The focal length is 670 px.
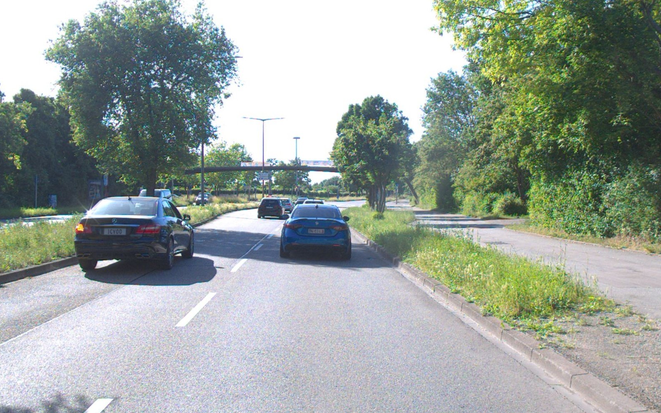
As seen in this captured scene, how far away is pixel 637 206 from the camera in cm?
1843

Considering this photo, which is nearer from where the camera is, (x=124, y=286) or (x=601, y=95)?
(x=124, y=286)

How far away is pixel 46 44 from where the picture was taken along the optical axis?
29928mm

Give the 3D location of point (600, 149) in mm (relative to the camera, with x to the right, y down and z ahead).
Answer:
(8651, -1720, 21648)

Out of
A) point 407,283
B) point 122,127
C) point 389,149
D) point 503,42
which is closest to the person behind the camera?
point 407,283

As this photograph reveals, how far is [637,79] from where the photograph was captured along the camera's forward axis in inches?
820

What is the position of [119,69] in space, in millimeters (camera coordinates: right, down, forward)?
(-8778, -5425, 27934)

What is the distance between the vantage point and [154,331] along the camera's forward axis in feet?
25.8

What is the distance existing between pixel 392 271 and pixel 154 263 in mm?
5167

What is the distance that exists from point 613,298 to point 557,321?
1.76 metres

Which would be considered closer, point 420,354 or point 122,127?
point 420,354

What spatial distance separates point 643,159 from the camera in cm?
2045

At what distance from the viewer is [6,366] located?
20.0ft

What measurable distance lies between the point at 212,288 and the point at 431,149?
60.2 meters

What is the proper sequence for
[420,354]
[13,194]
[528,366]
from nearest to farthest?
1. [528,366]
2. [420,354]
3. [13,194]

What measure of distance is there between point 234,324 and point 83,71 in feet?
70.3

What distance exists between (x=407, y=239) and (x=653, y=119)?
890 cm

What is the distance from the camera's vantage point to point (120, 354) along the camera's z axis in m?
6.68

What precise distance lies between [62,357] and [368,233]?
2057 centimetres

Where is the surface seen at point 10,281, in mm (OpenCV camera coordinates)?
(-5677, 1263, 11901)

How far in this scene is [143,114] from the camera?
99.5ft

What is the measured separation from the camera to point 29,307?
9.30 meters

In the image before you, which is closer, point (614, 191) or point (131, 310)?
point (131, 310)
